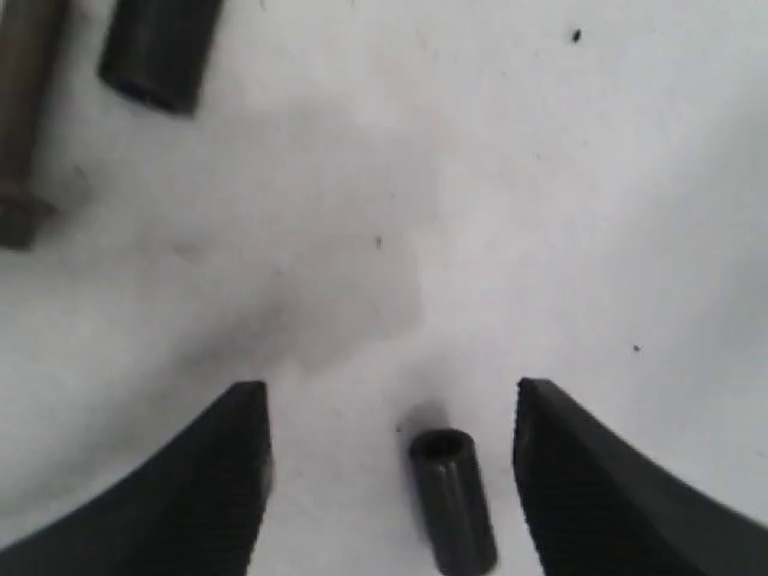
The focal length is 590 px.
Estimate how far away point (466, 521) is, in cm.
15.4
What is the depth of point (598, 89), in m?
0.196
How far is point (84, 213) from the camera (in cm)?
12.0
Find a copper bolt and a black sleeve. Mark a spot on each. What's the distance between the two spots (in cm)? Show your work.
Copper bolt: pixel (24, 120), depth ≈ 10.3 cm
Black sleeve: pixel (455, 499), depth ≈ 15.2 cm
Offset in the image plane ≈ 11.7 cm
Depth offset = 15.2 − 10.3 = 4.9 cm
Distance = √(offset in the image plane² + depth offset²) = √(11.7² + 4.9²) = 12.7 cm
